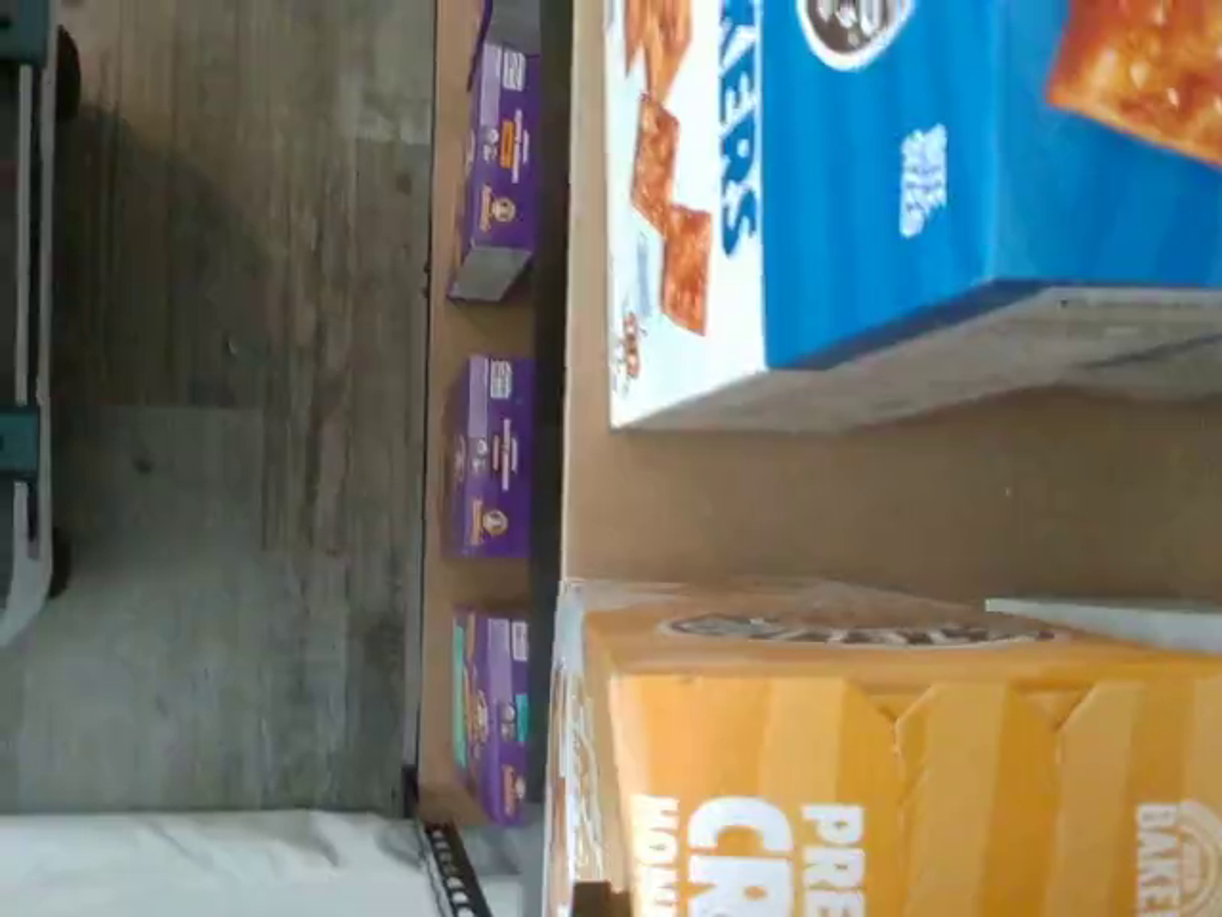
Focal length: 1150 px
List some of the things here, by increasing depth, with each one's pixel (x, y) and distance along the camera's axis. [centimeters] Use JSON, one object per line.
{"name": "blue cracker box", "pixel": [823, 214], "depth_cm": 19.1}
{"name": "gray metal cart", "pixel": [39, 65], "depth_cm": 66.6}
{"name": "purple box", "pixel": [491, 707], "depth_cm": 78.4}
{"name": "purple box", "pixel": [489, 405], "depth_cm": 78.9}
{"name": "purple box", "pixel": [497, 207], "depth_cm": 79.9}

